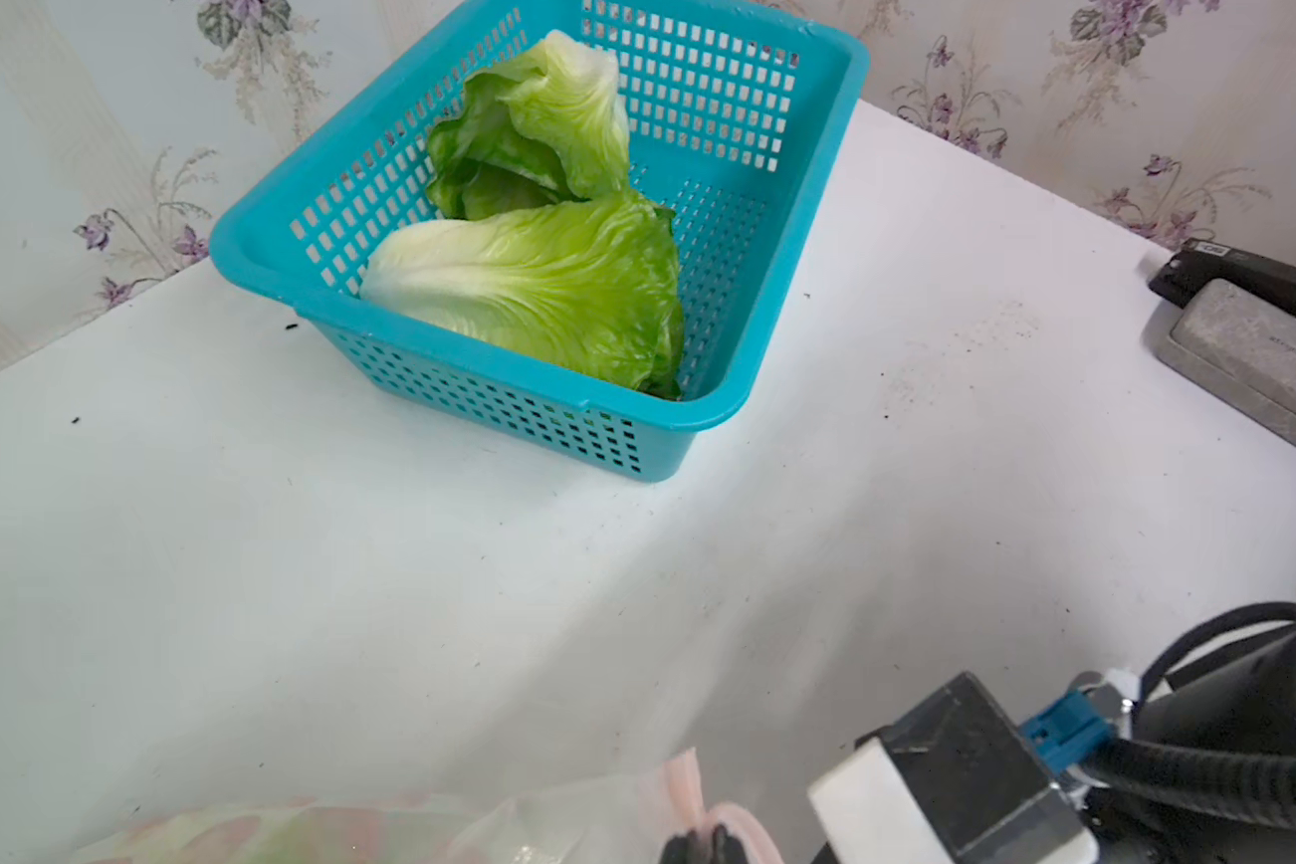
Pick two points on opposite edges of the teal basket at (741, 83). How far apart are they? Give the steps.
Physical size ≈ 26.4 cm
Edges: (340, 111), (791, 275)
Size in the image = √((791 - 340)² + (275 - 111)²) = 480 px
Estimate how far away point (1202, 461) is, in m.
0.434
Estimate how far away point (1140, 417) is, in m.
0.450
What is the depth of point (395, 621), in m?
0.335
